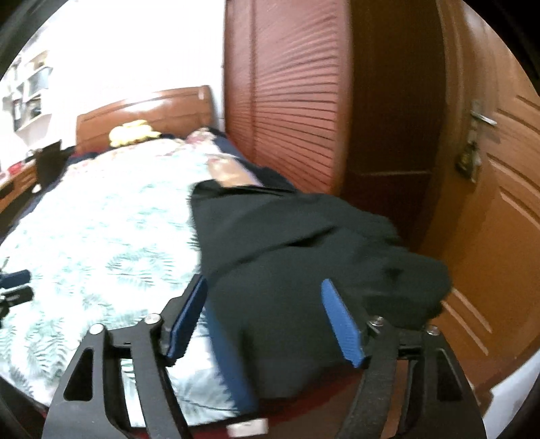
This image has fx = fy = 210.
> How far does the camera sit from pixel (229, 71) (m)? Use a full sentence.
From the viewpoint of this photo, pixel (229, 71) is 1.27 m away.
> Pixel (171, 112) is how far from the camera (m)? Use a full sentence.
As far as I can tell, pixel (171, 112) is 1.61 m from the camera.
> Depth estimate for pixel (297, 229), please. In m, please. Tell me briefly.
The camera sees pixel (297, 229) at a depth of 0.22 m.
